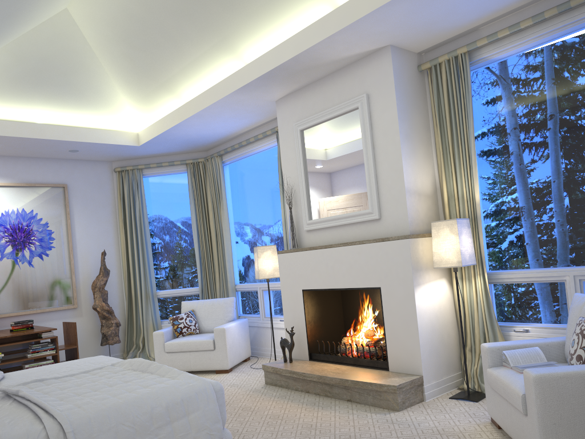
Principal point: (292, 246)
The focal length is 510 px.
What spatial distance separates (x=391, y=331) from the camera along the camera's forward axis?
362cm

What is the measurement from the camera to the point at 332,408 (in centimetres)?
346

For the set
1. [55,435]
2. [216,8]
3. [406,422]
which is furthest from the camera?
[216,8]

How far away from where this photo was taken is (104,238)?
6244 millimetres

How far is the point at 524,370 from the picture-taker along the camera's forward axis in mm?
2251

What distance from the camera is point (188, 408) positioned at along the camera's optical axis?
7.22ft

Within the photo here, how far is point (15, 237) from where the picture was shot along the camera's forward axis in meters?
5.60

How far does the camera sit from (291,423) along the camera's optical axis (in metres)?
3.24

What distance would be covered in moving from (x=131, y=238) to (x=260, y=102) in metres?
2.68

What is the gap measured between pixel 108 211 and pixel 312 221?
3194 millimetres

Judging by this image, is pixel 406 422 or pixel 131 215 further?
pixel 131 215

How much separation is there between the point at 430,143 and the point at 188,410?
2670mm

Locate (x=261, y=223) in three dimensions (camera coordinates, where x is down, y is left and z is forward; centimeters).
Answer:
(-26, 34, 566)

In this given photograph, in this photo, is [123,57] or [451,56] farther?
[123,57]

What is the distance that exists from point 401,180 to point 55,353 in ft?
12.1

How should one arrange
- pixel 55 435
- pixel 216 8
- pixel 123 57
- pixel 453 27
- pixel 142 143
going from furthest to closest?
pixel 142 143, pixel 123 57, pixel 216 8, pixel 453 27, pixel 55 435

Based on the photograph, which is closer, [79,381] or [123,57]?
[79,381]

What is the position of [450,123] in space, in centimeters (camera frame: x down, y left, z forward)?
(-89, -114, 365)

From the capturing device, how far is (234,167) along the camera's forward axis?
6.01 metres

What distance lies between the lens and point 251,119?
5.14 metres

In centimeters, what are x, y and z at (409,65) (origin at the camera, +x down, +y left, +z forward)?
(-134, -87, 374)

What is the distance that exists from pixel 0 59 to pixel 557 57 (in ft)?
14.7

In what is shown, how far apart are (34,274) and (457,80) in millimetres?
4820
